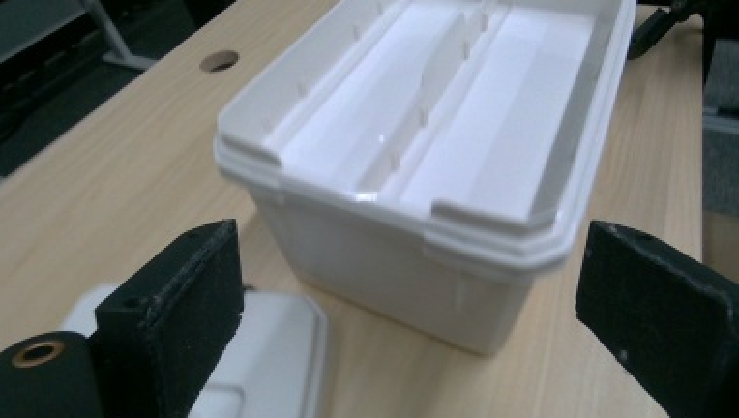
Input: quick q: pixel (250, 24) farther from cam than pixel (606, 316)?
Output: Yes
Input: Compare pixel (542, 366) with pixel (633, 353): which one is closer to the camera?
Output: Pixel (542, 366) and pixel (633, 353) differ in depth, and the closer of them is pixel (633, 353).
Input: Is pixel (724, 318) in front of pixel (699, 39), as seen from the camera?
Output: Yes
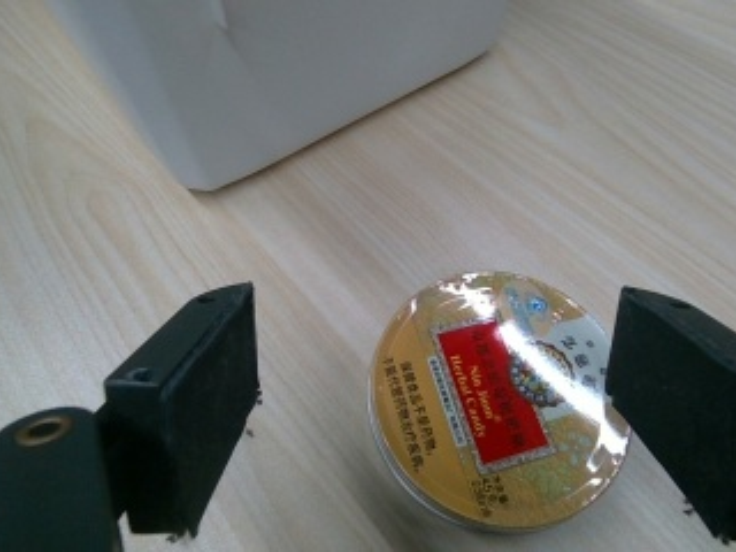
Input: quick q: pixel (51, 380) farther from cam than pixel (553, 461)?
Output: Yes
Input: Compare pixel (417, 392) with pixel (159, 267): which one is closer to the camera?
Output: Pixel (417, 392) and pixel (159, 267) differ in depth, and the closer of them is pixel (417, 392).
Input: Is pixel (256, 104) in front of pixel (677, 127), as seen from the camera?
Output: Yes
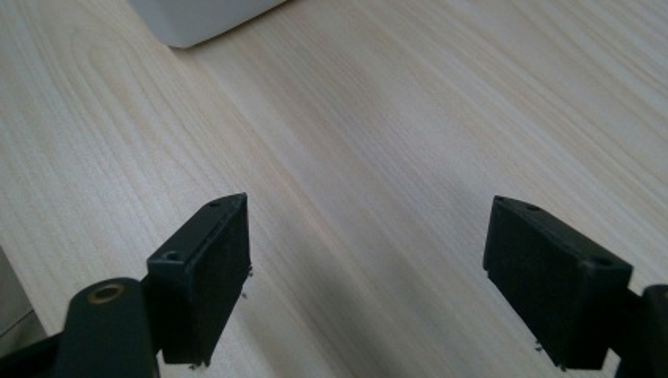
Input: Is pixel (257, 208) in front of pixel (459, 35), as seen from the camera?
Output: Yes
